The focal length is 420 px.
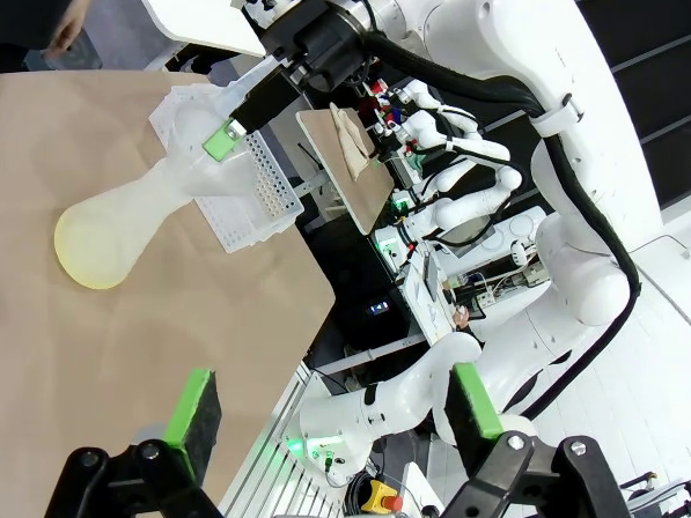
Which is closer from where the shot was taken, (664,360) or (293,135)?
(664,360)

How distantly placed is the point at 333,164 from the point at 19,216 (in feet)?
5.022

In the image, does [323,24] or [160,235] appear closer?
[323,24]

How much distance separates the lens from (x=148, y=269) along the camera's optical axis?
0.493 meters

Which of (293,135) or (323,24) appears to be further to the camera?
(293,135)

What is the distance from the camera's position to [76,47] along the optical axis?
1088mm

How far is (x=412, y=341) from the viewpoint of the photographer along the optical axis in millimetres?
1968

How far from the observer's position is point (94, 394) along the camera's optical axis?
1.152ft

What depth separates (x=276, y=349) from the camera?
66.9 cm

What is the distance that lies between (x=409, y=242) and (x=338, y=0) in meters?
1.607

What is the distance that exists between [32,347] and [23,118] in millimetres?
281

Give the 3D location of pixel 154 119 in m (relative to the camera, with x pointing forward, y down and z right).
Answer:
(0.607, -0.228, -0.310)

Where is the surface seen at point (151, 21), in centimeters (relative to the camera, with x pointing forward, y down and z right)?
(238.0, -167.3, -135.3)

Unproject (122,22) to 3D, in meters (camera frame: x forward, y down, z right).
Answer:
(2.072, -1.496, -1.397)

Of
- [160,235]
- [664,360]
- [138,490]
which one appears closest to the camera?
[138,490]

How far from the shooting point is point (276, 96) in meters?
0.332

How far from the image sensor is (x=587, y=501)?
0.081 meters

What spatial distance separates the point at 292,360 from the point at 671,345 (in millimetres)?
3430

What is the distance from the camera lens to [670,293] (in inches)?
123.09

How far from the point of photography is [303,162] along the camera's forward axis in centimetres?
386.7

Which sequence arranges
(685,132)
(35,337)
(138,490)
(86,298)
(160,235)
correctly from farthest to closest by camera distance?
(685,132) → (160,235) → (86,298) → (35,337) → (138,490)

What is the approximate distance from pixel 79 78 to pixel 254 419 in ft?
1.850

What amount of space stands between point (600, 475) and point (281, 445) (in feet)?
2.578
